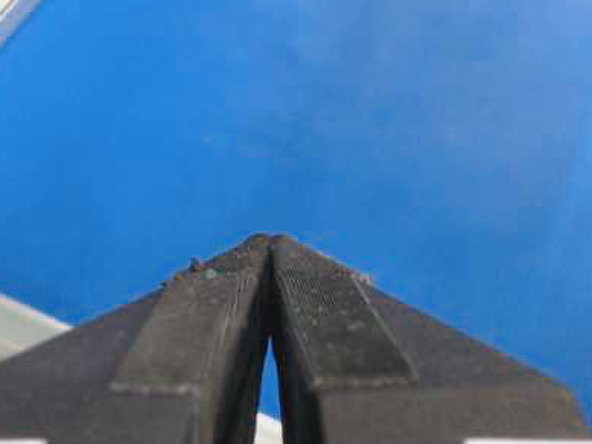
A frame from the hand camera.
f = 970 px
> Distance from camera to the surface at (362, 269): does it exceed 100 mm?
yep
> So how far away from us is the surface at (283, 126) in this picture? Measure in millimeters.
288
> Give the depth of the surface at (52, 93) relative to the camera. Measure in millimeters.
288
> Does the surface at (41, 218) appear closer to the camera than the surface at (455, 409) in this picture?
nope
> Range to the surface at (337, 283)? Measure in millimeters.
119
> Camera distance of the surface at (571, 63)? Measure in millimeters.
313
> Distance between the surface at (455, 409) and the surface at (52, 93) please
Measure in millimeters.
238
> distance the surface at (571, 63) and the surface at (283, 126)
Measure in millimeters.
97
